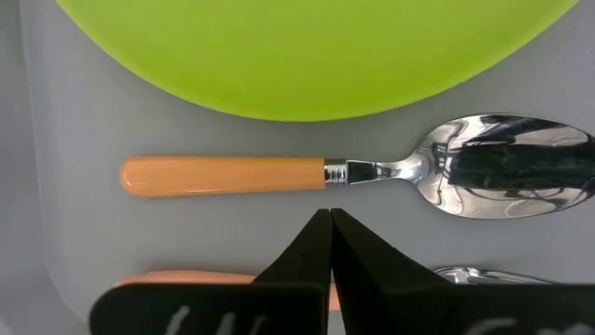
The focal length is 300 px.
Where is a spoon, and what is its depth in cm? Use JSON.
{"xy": [498, 166], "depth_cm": 12.1}
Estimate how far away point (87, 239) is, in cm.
15.4
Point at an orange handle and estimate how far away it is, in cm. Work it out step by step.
Position in the image: (165, 176)
Edges: (120, 176), (323, 176)
Size in pixels = 323 - 120 = 203 px
Actual size ≈ 9.4 cm
Depth = focal length · actual size / size in pixels = 300 · 9.4 / 203 = 13.9 cm
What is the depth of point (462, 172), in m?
0.123
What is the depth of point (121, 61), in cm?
11.7
